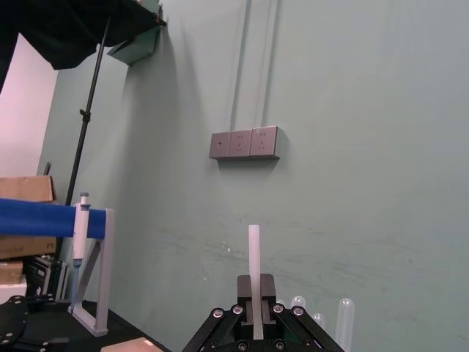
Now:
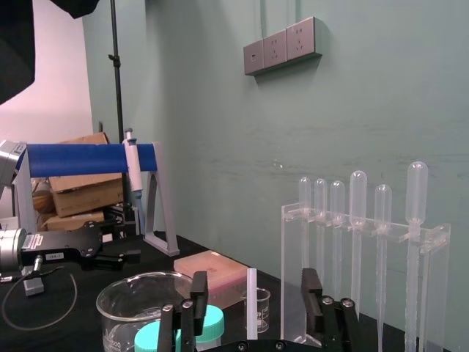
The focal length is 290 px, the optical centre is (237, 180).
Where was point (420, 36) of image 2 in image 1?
[358, 164]
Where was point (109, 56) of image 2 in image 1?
[80, 110]
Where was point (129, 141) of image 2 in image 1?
[82, 206]
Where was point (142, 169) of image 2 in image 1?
[88, 236]
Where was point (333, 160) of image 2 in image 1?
[278, 254]
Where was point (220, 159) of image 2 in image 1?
[170, 230]
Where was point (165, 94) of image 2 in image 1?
[127, 154]
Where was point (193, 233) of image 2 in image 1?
[123, 303]
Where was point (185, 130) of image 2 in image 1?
[139, 194]
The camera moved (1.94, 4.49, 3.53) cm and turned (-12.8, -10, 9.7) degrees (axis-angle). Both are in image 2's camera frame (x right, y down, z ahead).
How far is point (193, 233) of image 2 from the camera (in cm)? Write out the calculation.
Match in image 1: (123, 303)
Lens distortion: small
With the camera's turn undone = (123, 303) rotated by (12.8, 10, -9.7) degrees = (198, 240)
Shift in y = 240 - 233 = 7 px, too small to triangulate
Depth by eye ≈ 131.8 cm
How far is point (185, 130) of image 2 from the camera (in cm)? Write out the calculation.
Match in image 1: (139, 194)
Lens distortion: small
With the camera's turn undone = (139, 194) rotated by (12.8, 10, -9.7) degrees = (190, 141)
Shift in y = 141 - 130 = 11 px
Pixels from centre = 141 - 180 = -39 px
Depth = (focal length · move down - pixels from centre · move ahead) / shift = (290 · 4.49 - (-39) · 3.53) / 11 = (1302.1 - (-137.67)) / 11 = 1439.77 / 11 = 130.9 cm
